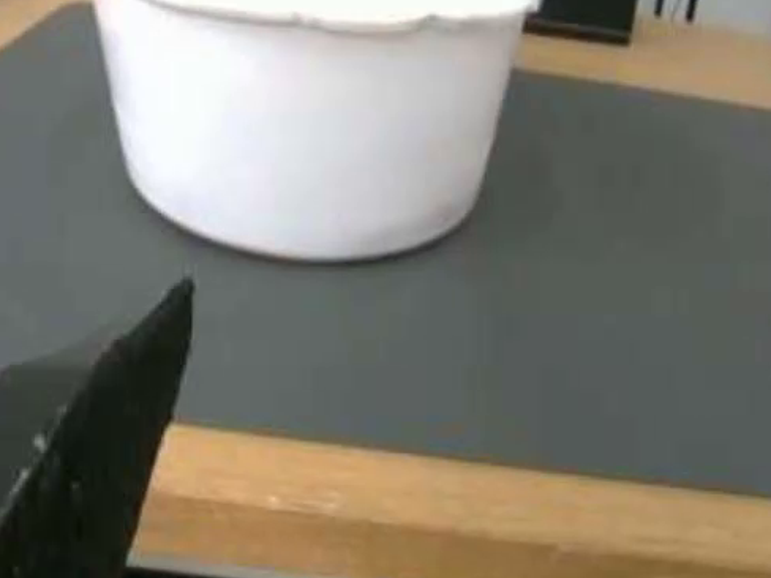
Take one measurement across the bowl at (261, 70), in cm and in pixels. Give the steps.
Actual span ≈ 19.0 cm
Edges: (106, 75), (515, 62)
Span in pixels = sqrt((515 - 106)^2 + (75 - 62)^2) = 409 px
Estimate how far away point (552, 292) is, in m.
0.372
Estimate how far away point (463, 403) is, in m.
0.305
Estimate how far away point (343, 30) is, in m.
0.305
